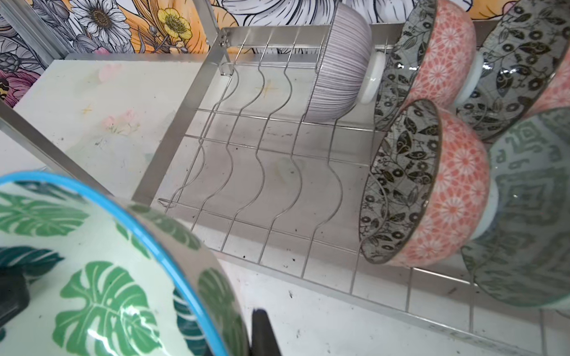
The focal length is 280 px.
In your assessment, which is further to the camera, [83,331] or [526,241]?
[526,241]

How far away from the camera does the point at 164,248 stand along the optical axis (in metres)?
0.060

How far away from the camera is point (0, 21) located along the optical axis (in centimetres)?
47.7

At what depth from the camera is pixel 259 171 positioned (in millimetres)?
345

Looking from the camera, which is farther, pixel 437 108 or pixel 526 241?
pixel 526 241

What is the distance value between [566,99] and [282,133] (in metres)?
0.241

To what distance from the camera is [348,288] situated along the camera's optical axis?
27.5 centimetres

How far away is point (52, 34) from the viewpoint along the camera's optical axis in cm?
54.9

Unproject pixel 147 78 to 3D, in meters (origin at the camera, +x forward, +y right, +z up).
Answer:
(0.465, -0.248, 0.166)

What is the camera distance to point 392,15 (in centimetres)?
38.9

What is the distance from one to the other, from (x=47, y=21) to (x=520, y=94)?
2.636 ft

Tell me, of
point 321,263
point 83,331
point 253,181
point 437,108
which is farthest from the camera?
point 253,181

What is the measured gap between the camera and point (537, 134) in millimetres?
224

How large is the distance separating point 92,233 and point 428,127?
0.239 metres

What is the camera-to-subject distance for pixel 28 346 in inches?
4.00

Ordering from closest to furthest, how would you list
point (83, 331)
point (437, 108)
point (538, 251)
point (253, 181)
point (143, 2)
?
point (83, 331), point (437, 108), point (538, 251), point (253, 181), point (143, 2)

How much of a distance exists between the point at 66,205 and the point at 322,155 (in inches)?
11.23

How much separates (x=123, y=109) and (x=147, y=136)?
0.292 feet

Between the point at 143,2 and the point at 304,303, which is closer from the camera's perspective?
the point at 304,303

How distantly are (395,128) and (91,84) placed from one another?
53.4 cm

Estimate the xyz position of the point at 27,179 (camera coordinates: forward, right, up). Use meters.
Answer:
(0.065, -0.068, -0.001)

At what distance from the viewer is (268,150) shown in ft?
1.174

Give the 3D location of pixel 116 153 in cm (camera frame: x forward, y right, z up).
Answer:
(39.1, -25.8, 3.4)
